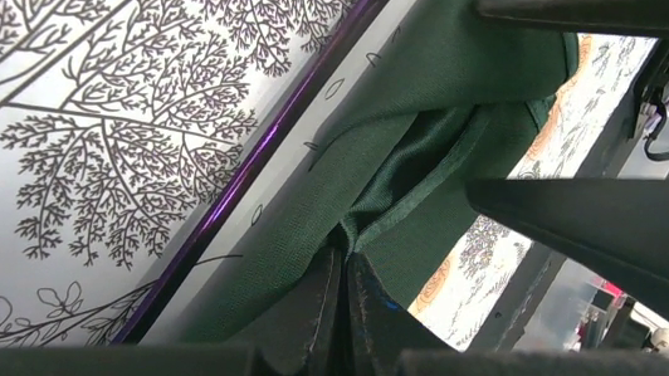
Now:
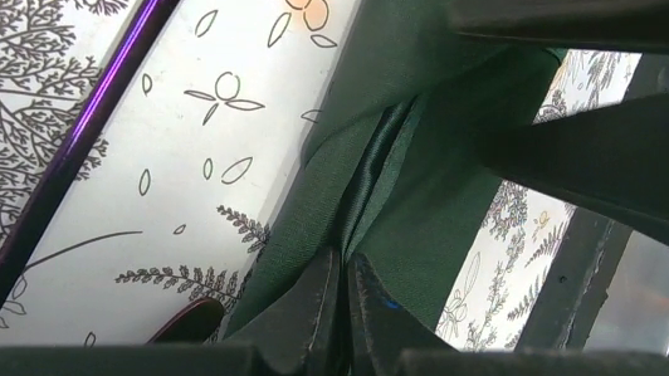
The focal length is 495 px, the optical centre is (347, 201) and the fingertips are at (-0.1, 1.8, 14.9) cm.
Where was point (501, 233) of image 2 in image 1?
[470, 274]
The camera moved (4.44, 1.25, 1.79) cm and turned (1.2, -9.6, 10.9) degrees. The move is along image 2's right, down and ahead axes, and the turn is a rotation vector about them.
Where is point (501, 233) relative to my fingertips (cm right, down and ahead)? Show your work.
Same point in image 1: (470, 274)
Lens distortion: small
Corrected for the turn = (470, 274) rotated by (-1.2, 9.6, -10.9) degrees = (577, 255)
Parallax in x = 577 - 501 = 76 px
Pixels from centre = 577 - 347 = 230 px
Depth = (focal length × move right - pixels from centre × move ahead) / parallax = (495 × 4.44 - 230 × 1.79) / 76 = (2197.8 - 411.7) / 76 = 1786.1 / 76 = 23.5 cm
Right of the camera = (x - centre x) × depth / focal length = (501 - 347) × 23.5 / 495 = 7.3 cm
Down from the camera = (y - centre y) × depth / focal length = (233 - 201) × 23.5 / 495 = 1.5 cm
From the fingertips = (right, down, depth) - fingertips = (7.3, 1.5, 23.5) - (-0.1, 1.8, 14.9) = (7.4, -0.3, 8.6) cm
Between the fingers? no
